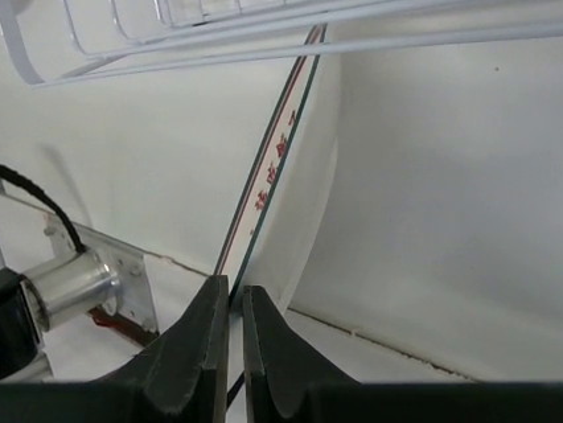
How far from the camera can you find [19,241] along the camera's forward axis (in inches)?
26.91

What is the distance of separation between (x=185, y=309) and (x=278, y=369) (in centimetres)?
4.0

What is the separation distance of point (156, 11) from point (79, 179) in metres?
0.228

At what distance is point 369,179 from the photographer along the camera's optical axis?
287 mm

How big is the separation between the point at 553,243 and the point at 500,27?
0.096 m

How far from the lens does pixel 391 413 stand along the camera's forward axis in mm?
37

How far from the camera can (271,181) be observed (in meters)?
0.161

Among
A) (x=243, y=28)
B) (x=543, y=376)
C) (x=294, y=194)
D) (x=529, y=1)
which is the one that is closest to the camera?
(x=294, y=194)

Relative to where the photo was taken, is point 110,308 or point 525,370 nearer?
point 525,370

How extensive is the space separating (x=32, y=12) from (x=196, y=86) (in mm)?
227

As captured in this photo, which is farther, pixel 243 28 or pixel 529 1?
pixel 243 28

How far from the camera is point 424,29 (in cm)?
24.0

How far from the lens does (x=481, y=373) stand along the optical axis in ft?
0.927

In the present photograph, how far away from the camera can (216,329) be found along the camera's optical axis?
10.6 cm

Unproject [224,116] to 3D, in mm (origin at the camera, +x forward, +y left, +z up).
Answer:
(345, 39, 63)

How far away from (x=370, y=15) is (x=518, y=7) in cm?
6.5

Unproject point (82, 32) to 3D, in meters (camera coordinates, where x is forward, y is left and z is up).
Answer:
(0.421, 0.165, 0.149)

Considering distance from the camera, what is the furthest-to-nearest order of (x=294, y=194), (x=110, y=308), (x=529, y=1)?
(x=110, y=308), (x=529, y=1), (x=294, y=194)

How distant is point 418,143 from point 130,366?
0.208 m

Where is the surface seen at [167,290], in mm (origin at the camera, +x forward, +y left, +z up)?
(462, 103, -71)

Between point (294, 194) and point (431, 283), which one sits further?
point (431, 283)

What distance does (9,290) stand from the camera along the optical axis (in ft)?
1.470

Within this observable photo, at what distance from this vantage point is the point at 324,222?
0.319 metres
